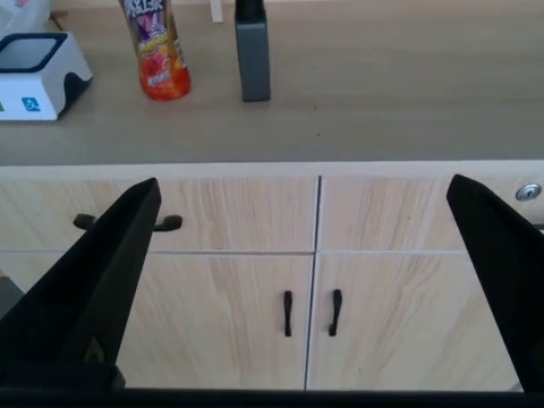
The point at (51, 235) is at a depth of 45.9 centimeters.
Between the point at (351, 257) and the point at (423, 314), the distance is 22.1 centimeters.
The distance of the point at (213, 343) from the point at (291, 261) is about 33.2 centimeters.
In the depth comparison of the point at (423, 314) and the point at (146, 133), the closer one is the point at (146, 133).
